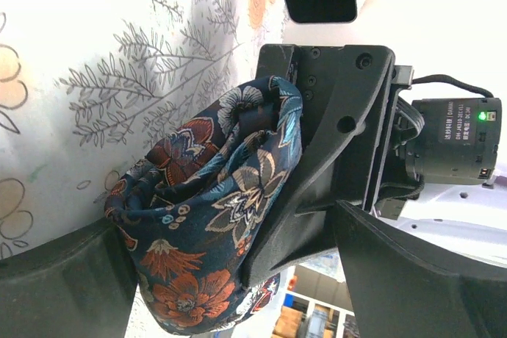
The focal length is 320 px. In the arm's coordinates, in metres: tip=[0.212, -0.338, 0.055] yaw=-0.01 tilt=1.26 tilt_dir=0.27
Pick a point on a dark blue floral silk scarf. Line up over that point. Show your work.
Dark blue floral silk scarf: pixel (188, 202)
Going straight down, the gripper lands at: (243, 204)
Gap right in the picture ~ -0.044 m
Gap up in the picture ~ 0.039 m
Picture right, in the arm's axes = (cos(yaw), sin(yaw)) = (cos(-0.01), sin(-0.01)) = (1.000, -0.010)
Picture up, in the arm's axes = (-sin(yaw), cos(yaw)) = (0.010, 1.000)
Move = gap right * picture right + gap up * picture up = -0.044 * (1.000, -0.010) + 0.039 * (0.010, 1.000) = (-0.044, 0.039) m
Goal = tip + move = (0.212, -0.338) + (-0.044, 0.039) = (0.168, -0.299) m
Length of the move = sqrt((-0.044)**2 + 0.039**2) = 0.059 m
Already lined up (within 0.02 m)? 0.059 >= 0.02, so no
